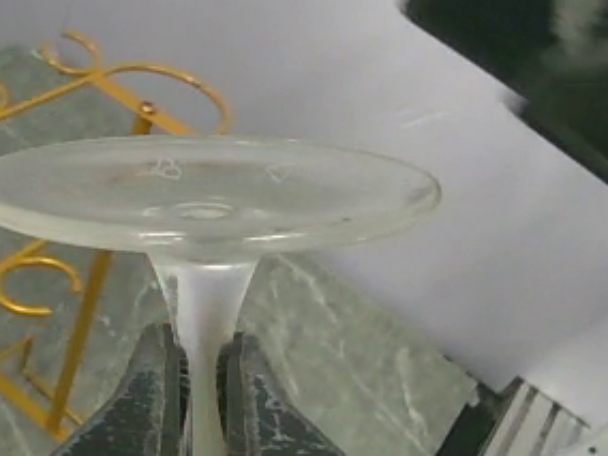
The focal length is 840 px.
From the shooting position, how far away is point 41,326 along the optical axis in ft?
2.412

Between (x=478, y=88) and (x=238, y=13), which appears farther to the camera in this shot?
(x=238, y=13)

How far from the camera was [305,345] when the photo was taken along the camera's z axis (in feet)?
2.839

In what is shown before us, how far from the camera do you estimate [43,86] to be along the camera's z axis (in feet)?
3.328

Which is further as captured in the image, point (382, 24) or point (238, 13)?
point (238, 13)

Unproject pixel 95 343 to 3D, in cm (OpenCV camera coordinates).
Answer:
(-19.0, 10.5, 74.7)

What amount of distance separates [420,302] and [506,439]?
18.5 centimetres

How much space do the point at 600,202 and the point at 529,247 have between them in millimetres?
87

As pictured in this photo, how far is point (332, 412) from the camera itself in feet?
2.674

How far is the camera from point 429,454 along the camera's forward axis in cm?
82.8

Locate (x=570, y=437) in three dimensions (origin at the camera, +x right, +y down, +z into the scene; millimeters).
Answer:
(287, 228, 937)

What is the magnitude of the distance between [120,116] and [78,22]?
0.148 meters

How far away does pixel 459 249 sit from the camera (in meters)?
0.942

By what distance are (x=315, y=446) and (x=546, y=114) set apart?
0.114 m

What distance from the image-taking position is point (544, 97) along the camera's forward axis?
191mm

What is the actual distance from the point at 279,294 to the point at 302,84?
9.37 inches

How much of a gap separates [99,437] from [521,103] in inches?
5.19

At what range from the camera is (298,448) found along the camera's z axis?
0.105 metres

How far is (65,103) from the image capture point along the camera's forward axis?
1.006 m

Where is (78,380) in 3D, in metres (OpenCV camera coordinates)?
(-0.196, 0.132, 0.708)
